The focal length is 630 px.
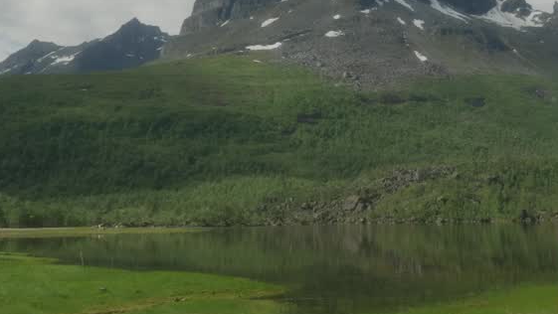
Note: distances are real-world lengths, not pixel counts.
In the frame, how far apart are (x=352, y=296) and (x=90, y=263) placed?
1473 inches

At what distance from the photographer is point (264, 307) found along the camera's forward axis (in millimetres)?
38675

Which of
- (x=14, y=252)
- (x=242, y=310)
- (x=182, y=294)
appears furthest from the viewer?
(x=14, y=252)

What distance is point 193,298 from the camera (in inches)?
1659

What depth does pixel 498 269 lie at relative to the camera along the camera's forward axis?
189ft

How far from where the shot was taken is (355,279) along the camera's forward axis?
54362 millimetres

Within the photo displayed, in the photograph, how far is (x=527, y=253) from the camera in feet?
249

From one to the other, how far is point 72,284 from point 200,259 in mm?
37307

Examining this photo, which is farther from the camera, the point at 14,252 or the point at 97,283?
the point at 14,252

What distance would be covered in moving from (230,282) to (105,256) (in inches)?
1419

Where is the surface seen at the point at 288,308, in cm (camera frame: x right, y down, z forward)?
(82, 904, 3861)

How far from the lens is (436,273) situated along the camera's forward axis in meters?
57.3

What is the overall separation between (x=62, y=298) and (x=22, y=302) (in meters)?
2.82

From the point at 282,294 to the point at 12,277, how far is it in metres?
18.0

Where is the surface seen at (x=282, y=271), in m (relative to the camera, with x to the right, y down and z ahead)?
(0.76, 11.45, 64.51)

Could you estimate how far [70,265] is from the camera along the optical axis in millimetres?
60373

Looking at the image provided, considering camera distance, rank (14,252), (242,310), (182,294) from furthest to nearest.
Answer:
(14,252) > (182,294) > (242,310)

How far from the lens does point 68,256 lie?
82.3 m

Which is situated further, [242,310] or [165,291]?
[165,291]

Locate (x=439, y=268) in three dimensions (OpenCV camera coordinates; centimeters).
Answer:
(1624, 1117, 6208)

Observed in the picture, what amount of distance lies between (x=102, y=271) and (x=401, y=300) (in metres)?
26.6

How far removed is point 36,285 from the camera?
42.3 metres
